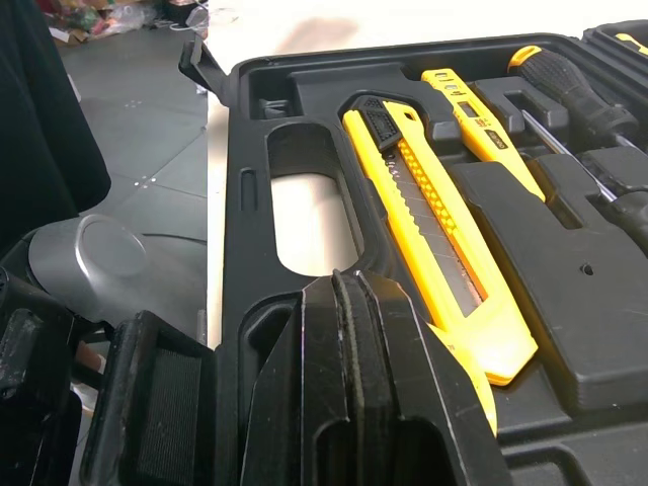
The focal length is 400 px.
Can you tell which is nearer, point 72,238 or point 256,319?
point 256,319

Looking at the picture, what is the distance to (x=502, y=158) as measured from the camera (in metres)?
0.15

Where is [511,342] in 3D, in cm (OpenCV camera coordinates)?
(4.7, 2.4, 9.8)

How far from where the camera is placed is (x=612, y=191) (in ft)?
0.44

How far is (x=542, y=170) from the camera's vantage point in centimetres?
14.0

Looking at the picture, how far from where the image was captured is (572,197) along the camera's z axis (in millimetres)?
129

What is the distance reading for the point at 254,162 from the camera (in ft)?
0.45

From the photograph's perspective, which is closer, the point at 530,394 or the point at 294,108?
the point at 530,394

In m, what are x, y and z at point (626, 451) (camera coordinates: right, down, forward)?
(0.064, 0.043, 0.083)

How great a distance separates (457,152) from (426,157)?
0.03 m

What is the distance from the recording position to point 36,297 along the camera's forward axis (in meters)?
0.25

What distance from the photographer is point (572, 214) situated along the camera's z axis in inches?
4.91

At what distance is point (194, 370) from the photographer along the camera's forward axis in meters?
0.08

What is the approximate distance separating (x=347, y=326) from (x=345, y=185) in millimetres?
77

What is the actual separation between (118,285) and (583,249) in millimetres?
328

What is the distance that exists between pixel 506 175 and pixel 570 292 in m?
0.05

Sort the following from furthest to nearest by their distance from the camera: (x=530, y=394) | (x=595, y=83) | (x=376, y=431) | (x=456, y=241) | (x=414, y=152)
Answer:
(x=595, y=83), (x=414, y=152), (x=456, y=241), (x=530, y=394), (x=376, y=431)

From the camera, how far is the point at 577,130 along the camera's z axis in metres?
0.17

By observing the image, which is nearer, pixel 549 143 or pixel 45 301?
pixel 549 143

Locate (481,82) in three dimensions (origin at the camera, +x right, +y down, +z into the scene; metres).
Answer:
(0.078, -0.081, 0.194)

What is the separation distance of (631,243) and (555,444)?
66 millimetres

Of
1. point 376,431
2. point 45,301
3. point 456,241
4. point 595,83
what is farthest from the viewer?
point 45,301
